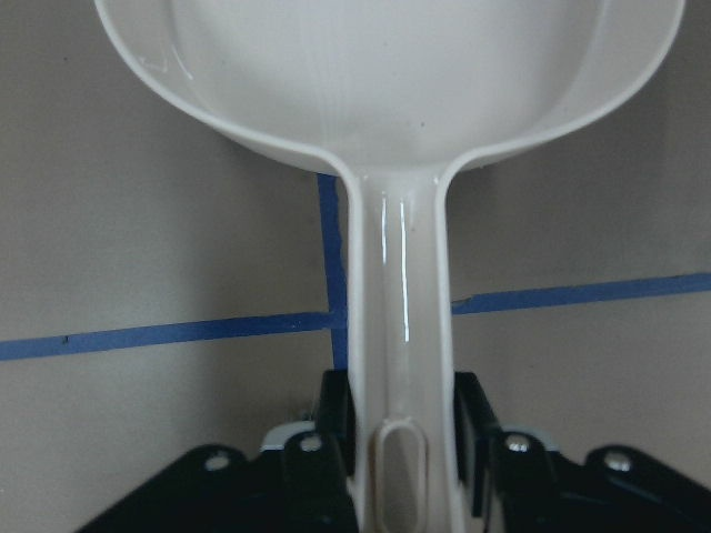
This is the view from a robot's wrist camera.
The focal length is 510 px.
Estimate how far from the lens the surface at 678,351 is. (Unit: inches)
10.7 inches or so.

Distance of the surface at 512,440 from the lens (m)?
Approximately 0.109 metres.

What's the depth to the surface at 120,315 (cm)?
Approximately 25.2 centimetres.

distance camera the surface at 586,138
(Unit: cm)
It's 26.0 centimetres away.

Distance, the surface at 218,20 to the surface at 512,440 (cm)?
That's roughly 19.4 centimetres.

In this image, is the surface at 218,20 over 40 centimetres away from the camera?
nope

